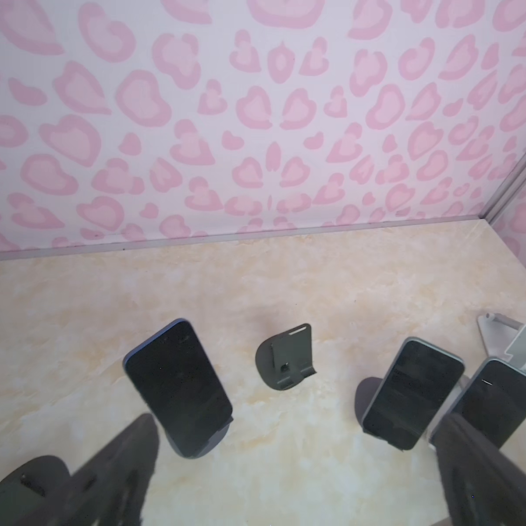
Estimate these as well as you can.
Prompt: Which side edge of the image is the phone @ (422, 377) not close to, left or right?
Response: left

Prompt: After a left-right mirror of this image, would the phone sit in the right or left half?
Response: left

